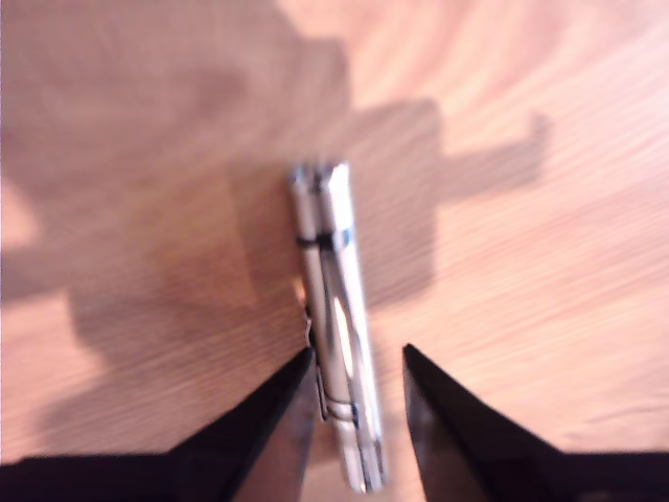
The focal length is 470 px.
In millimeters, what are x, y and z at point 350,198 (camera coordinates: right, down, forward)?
(1, -20, 151)

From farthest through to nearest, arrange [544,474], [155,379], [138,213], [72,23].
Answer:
[155,379]
[138,213]
[72,23]
[544,474]

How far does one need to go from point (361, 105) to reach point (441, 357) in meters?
0.101

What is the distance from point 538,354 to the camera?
0.199 meters

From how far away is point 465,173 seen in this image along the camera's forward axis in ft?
0.523

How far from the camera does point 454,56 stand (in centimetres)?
14.4

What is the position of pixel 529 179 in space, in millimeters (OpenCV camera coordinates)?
(64, -29, 167)

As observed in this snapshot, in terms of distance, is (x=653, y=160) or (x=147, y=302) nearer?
(x=147, y=302)

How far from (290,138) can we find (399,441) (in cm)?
13.3

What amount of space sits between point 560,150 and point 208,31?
0.393ft

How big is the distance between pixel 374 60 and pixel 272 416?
0.336ft

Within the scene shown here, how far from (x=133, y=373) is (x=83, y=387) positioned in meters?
0.016

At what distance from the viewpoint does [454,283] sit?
0.175m

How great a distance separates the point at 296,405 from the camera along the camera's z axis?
0.105 meters

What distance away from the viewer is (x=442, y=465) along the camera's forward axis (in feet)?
0.311

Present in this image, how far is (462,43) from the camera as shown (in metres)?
0.143

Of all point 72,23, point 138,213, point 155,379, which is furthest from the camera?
point 155,379

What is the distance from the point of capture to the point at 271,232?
150mm

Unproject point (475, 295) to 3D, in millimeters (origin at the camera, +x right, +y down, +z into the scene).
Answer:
(49, 13, 180)

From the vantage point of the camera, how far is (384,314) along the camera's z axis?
0.172m

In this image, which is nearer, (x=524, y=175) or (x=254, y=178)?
(x=254, y=178)

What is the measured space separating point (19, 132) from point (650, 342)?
250 mm

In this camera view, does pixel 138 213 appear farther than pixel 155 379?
No
